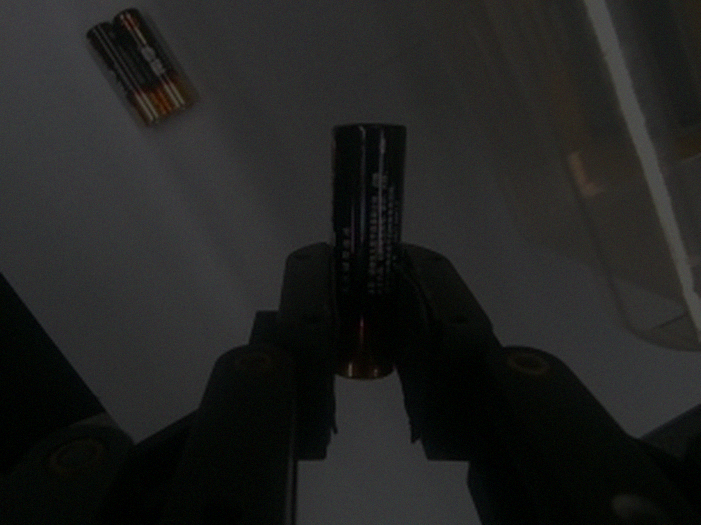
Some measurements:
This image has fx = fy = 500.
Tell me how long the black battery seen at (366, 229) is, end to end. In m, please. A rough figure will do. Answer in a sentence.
The real-world length of the black battery seen at (366, 229) comes to approximately 0.05 m.
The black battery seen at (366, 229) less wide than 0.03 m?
yes
